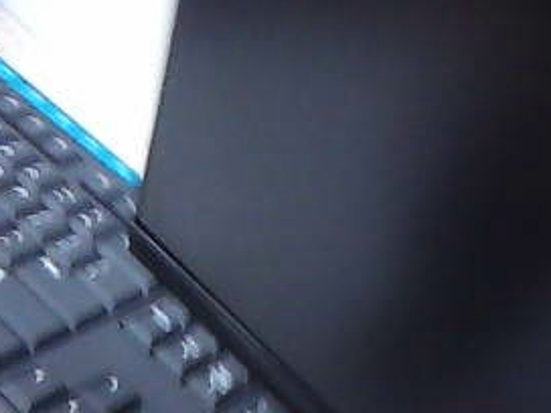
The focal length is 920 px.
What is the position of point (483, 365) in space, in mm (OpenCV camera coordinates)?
(53, 40, 229)

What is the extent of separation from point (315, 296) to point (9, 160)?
0.238 m

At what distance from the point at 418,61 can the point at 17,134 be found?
0.305 m

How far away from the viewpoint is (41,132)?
0.478m

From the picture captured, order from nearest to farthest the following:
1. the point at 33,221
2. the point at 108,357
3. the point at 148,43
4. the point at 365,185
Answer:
the point at 365,185
the point at 108,357
the point at 33,221
the point at 148,43

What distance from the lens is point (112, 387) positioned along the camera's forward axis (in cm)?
36.0

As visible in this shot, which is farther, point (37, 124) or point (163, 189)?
point (37, 124)

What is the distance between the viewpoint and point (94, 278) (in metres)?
0.403

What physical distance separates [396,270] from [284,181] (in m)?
0.043

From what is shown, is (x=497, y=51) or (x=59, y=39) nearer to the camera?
(x=497, y=51)

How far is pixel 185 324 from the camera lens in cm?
39.5

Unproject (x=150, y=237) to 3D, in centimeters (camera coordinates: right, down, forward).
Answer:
(-4.3, 1.1, 32.4)

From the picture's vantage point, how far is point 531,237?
207mm

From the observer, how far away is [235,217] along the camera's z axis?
0.932 feet

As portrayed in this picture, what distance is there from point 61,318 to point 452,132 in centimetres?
22.2

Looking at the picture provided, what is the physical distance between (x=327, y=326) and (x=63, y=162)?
0.236 meters

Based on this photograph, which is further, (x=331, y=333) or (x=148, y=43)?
(x=148, y=43)

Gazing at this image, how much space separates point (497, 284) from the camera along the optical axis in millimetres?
218

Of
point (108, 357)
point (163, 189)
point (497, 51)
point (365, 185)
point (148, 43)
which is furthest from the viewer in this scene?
point (148, 43)

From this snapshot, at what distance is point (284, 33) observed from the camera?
0.244 m

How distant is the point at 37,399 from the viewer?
348 millimetres

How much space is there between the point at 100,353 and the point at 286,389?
0.109m

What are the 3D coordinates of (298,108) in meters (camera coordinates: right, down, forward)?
(0.006, -0.026, 0.249)
